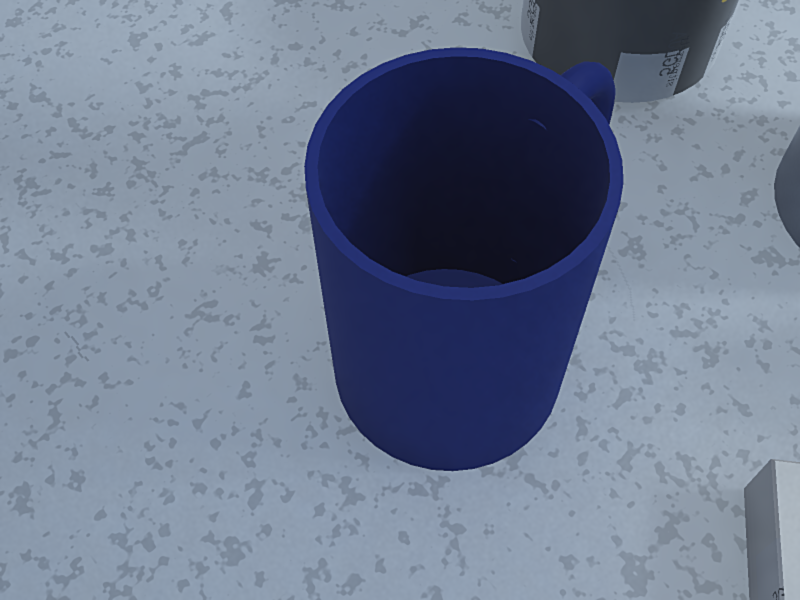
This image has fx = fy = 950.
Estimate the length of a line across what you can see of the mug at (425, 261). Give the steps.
Actual span ≈ 6.7 cm
Opposite edges: (319, 272), (606, 243)
Span in the image = sqrt((606 - 319)^2 + (272 - 243)^2) = 288 px
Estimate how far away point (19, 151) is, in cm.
34.6
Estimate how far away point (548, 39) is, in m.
0.34
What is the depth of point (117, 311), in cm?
31.2
